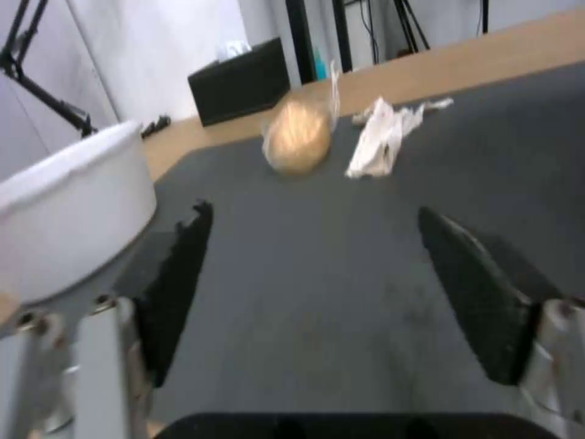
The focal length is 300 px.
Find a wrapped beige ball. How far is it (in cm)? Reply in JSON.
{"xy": [298, 137], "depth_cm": 36.2}
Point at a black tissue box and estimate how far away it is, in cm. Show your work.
Pixel: (241, 80)
Edge pixels: (194, 99), (286, 68)
Size in the image = √((286 − 194)² + (99 − 68)²) = 97 px
True size ≈ 23.0 cm
Distance = focal length × true size ÷ size in the image = 300 × 23.0 ÷ 97 = 71.1 cm
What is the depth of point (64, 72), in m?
0.942
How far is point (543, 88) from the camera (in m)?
0.342
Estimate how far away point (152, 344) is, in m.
0.086
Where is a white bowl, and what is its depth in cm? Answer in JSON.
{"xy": [67, 201], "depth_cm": 30.8}
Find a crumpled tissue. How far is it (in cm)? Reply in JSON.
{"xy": [381, 137], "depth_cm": 33.8}
